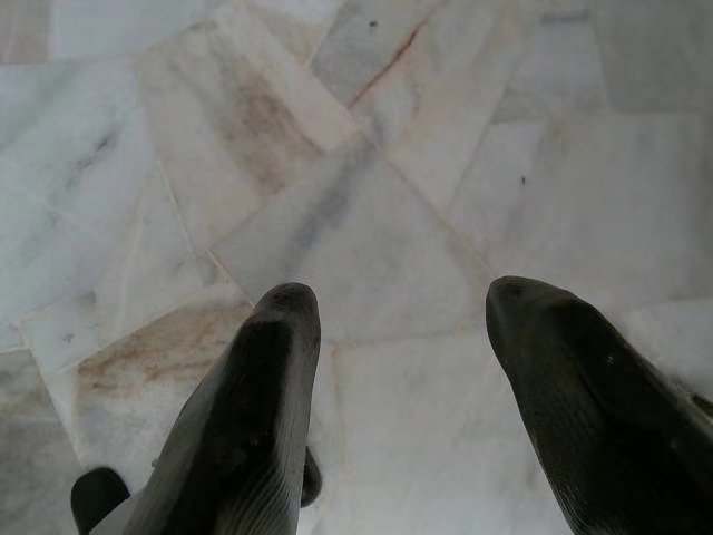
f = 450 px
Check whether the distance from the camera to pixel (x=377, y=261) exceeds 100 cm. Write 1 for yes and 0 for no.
0
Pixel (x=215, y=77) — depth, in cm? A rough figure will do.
Around 76 cm.
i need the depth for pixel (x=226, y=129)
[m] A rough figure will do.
It's about 0.74 m away.
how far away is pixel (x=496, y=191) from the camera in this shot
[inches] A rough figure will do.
It's 30 in away.
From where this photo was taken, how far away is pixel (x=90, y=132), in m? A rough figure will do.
Approximately 0.73 m.
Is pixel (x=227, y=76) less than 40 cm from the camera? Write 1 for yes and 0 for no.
0
